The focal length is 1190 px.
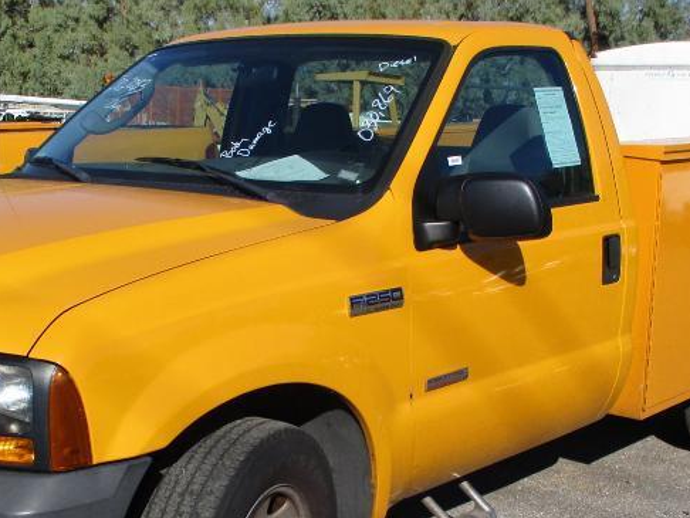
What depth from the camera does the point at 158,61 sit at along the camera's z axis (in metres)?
4.90

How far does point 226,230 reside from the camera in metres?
3.46

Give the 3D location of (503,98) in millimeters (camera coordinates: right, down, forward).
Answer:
(564, -570, 4396)

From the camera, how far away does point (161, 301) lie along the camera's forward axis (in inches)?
119

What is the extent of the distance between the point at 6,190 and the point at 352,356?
1.42 m

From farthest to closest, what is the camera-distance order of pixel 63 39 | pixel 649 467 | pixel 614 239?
pixel 63 39 > pixel 649 467 > pixel 614 239

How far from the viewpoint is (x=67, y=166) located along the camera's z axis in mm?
4380

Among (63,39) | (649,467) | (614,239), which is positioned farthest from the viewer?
(63,39)

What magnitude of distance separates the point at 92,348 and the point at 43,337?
0.40 ft

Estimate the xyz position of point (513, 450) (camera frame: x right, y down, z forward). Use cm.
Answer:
(62, 71, 443)

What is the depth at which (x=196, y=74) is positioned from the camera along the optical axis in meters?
4.69

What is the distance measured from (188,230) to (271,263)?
0.88ft

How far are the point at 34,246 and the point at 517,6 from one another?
2837 cm

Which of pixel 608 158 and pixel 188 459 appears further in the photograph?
pixel 608 158

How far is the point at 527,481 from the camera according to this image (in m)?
5.60

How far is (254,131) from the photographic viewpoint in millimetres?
4321

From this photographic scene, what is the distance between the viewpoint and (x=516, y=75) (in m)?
4.46

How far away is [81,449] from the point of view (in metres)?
2.79

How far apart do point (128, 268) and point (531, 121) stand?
75.9 inches

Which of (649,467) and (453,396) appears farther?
(649,467)

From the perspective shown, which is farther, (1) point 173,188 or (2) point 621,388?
(2) point 621,388

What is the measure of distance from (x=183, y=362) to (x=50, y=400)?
0.40 meters

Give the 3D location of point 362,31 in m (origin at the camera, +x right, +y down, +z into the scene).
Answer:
(0.06, -0.82, 4.42)
